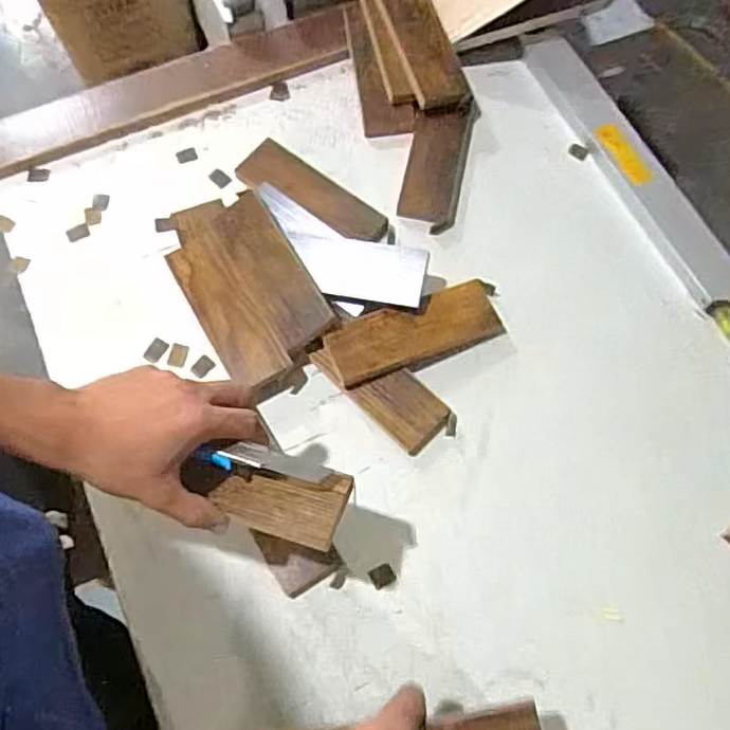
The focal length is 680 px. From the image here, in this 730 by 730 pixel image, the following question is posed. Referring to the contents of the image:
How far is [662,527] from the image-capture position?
0.63 meters

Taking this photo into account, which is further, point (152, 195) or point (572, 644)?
point (152, 195)

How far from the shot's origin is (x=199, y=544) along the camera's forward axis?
0.63 m

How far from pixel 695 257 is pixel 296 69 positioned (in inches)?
20.23

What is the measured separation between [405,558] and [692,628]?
25.6 cm

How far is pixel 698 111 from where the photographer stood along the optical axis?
1908 millimetres

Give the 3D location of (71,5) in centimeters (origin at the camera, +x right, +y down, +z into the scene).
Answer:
(-71.9, -87.9, 165.8)

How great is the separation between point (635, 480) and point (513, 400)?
13.6 centimetres

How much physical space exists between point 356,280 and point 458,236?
0.15 m

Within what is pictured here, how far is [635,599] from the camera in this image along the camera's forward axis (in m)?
0.61

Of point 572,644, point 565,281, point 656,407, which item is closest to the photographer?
point 572,644

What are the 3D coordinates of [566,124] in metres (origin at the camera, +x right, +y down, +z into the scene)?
(0.240, -0.286, 0.805)

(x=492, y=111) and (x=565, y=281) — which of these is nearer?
(x=565, y=281)

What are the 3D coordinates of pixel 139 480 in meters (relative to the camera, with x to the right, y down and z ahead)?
(-0.157, 0.080, 0.470)

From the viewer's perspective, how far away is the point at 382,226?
749 millimetres

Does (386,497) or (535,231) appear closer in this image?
(386,497)

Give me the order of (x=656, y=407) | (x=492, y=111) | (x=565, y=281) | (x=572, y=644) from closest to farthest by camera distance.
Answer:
(x=572, y=644)
(x=656, y=407)
(x=565, y=281)
(x=492, y=111)

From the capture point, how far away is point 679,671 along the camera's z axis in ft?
1.90

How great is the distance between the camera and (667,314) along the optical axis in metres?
0.71

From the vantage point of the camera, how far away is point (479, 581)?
0.62m

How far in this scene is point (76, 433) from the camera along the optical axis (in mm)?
455

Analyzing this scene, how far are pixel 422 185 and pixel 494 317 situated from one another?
18.1cm

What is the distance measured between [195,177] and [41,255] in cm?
19.1
